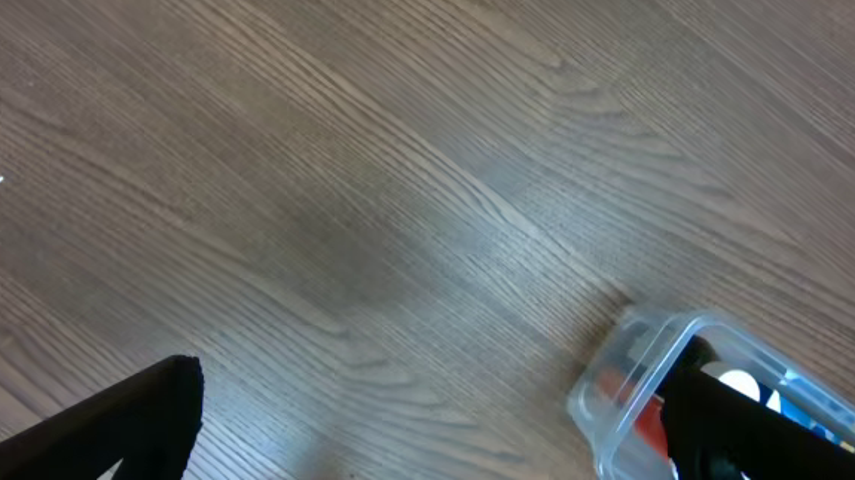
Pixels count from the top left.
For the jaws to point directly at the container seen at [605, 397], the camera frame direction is down.
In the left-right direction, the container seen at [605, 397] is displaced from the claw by 5.7 inches to the right.
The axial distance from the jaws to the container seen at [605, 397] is 8.8 inches.
